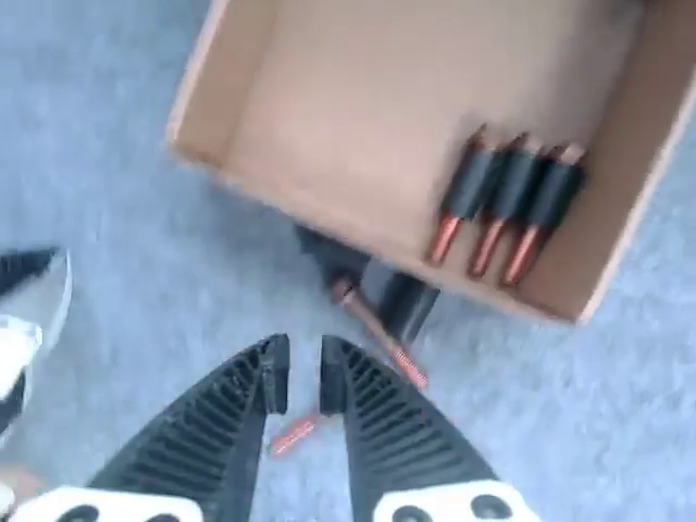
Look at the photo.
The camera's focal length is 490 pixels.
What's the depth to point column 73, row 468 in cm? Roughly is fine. 28 centimeters
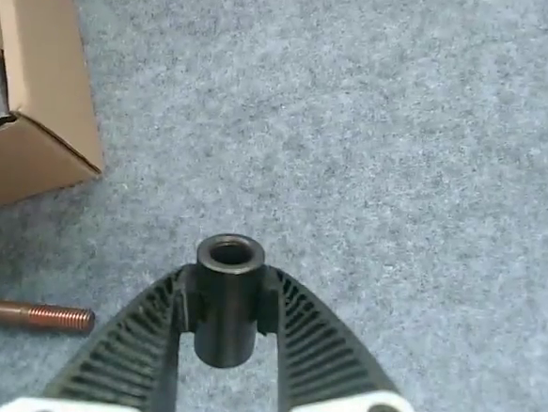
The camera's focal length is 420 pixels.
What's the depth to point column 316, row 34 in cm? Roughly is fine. 22 centimeters
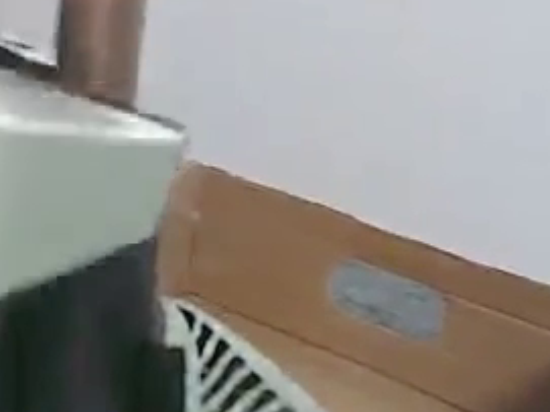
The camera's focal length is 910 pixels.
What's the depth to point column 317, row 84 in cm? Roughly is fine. 51 centimeters
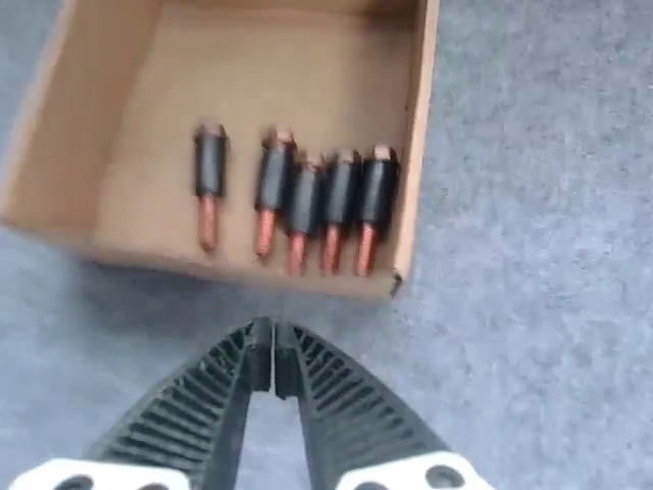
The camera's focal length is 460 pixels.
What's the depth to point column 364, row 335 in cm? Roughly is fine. 24 centimeters
